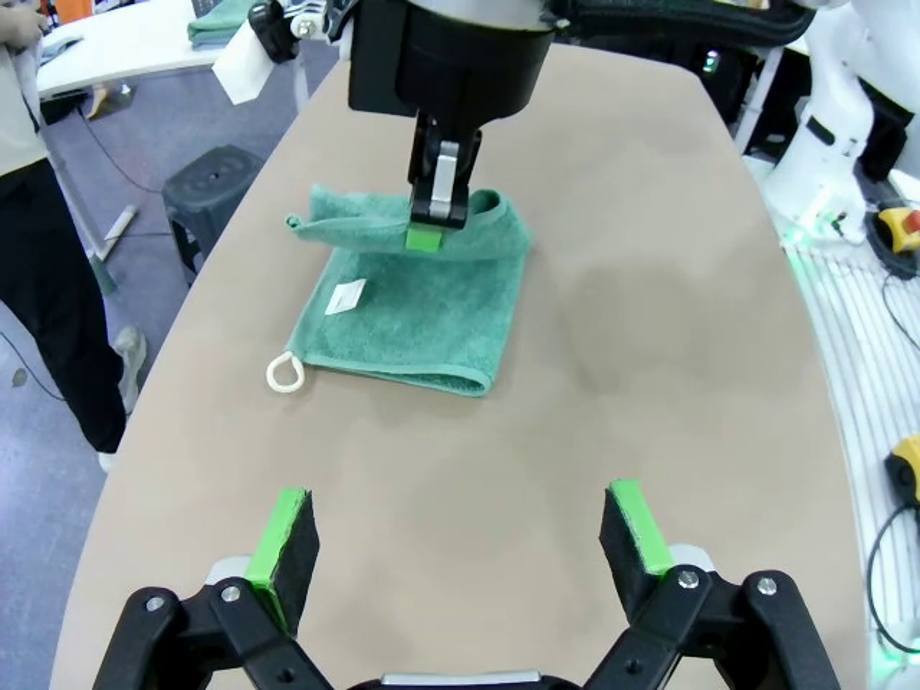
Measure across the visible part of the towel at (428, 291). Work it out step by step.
Actual span ≈ 17.1 cm
Edges: (315, 289), (517, 294)
Apparent span = √((517 - 315)² + (294 - 289)²) = 202 px
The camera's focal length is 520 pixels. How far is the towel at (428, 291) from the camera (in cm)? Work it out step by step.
Distance from the camera = focal length × actual span / apparent span = 520 × 17.1 / 202 = 44.0 cm
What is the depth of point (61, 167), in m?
1.34
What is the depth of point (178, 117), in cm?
220.7
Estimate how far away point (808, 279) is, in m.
0.67
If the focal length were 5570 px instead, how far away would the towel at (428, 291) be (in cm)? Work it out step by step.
Distance from the camera = focal length × actual span / apparent span = 5570 × 17.1 / 202 = 471.5 cm
